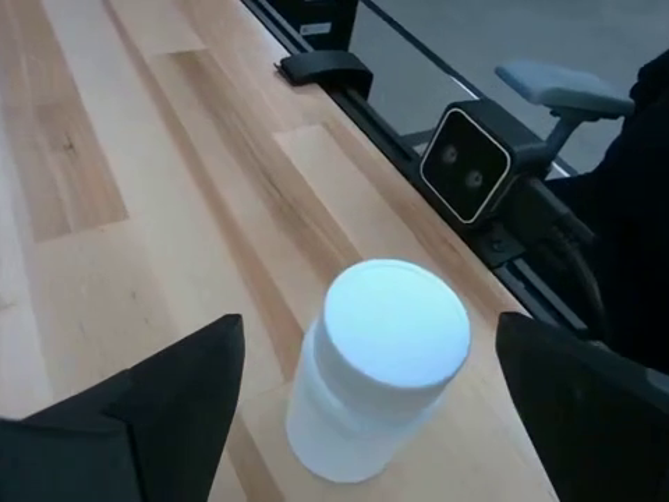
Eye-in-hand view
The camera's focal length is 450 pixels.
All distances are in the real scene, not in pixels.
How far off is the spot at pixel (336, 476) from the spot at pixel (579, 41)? Roughly 325.2 centimeters in a straight line.
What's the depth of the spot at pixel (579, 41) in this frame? Its depth is about 271.1 centimeters.
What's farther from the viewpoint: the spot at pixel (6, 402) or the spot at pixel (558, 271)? My answer is the spot at pixel (558, 271).
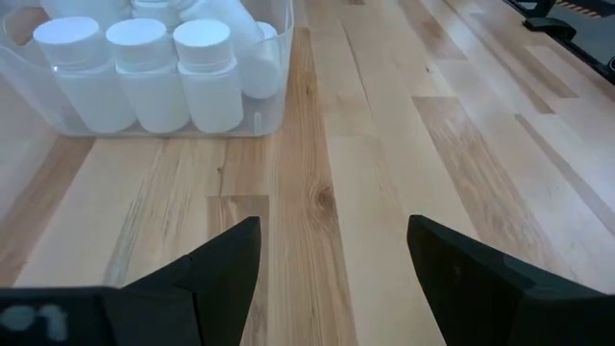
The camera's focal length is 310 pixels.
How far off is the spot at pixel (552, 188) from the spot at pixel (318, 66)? Roughly 22.8 centimeters in a straight line.
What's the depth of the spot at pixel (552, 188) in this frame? Its depth is about 22.4 centimeters.
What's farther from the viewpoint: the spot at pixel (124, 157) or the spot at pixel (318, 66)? My answer is the spot at pixel (318, 66).
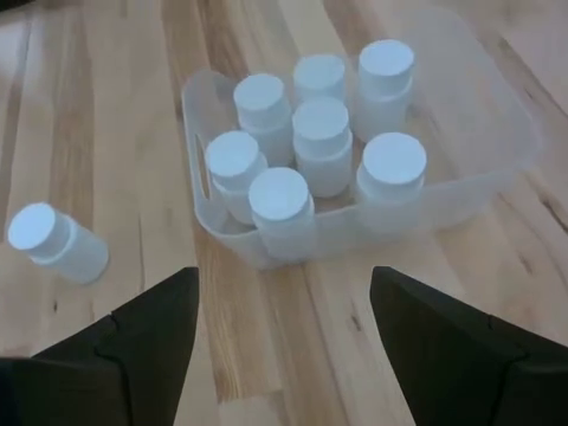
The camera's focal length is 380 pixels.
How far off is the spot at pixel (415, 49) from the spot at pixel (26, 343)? Roughly 41.9 centimeters in a straight line.
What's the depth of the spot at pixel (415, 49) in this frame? Its depth is about 36.8 centimeters.
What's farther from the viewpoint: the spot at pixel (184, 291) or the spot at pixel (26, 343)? My answer is the spot at pixel (26, 343).
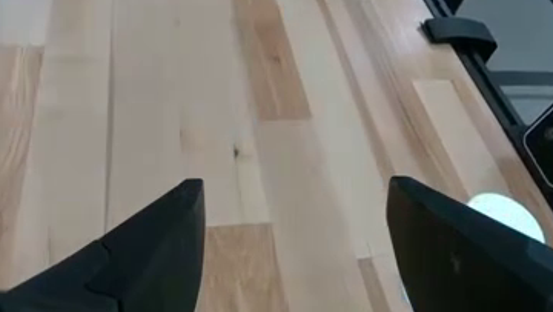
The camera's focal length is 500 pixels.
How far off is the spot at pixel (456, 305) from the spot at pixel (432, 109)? Roughly 30.3 centimeters in a straight line.
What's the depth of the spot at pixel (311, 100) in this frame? Its depth is about 34.7 centimeters.
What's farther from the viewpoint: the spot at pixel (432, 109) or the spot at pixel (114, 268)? My answer is the spot at pixel (432, 109).
